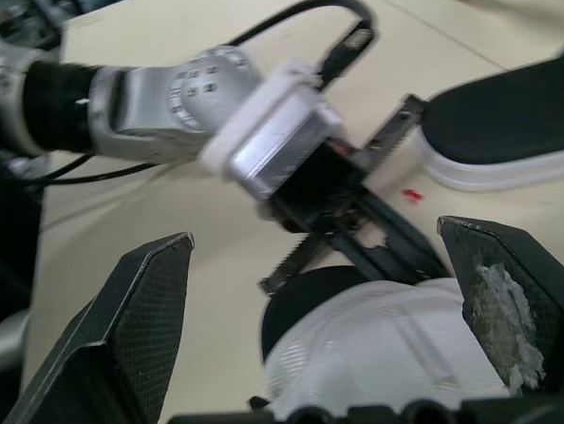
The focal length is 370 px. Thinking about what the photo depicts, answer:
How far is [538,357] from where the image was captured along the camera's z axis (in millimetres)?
63

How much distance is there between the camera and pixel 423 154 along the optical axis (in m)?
0.232

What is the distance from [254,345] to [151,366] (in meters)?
0.120

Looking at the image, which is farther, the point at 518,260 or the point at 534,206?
the point at 534,206

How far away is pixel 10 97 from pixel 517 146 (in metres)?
0.286

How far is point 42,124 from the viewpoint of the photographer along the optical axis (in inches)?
8.50

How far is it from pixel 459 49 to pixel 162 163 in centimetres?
26.6

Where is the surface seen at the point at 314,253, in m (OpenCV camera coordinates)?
(0.017, 0.022, 0.191)

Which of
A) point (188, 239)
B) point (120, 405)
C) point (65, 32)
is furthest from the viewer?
point (65, 32)

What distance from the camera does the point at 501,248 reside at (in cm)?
7.2

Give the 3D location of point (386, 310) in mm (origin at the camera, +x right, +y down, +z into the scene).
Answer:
(37, 35, 132)

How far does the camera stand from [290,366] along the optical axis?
0.133m

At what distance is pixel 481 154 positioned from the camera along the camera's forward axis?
0.682 feet

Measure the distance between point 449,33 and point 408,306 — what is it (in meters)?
0.304

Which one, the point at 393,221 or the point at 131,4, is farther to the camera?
the point at 131,4

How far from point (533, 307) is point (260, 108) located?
0.374 feet

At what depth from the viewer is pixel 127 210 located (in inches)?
10.80

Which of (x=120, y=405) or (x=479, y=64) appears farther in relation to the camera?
(x=479, y=64)

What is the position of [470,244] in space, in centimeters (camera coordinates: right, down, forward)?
(4.4, 0.8, 8.5)

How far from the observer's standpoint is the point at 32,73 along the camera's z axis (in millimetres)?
212

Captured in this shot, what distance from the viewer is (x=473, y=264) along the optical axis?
0.276 ft

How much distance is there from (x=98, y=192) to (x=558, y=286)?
30.2 centimetres

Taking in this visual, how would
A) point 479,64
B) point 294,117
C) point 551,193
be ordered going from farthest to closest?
point 479,64 → point 551,193 → point 294,117
